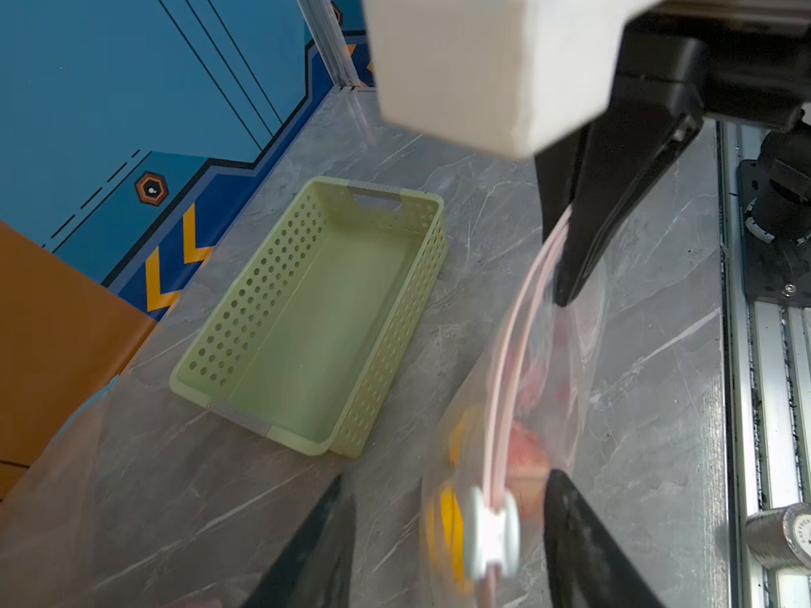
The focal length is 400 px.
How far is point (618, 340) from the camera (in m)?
0.431
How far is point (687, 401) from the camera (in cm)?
38.6
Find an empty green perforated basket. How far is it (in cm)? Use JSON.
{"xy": [317, 314], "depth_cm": 52.1}
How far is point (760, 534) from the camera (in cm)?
30.3
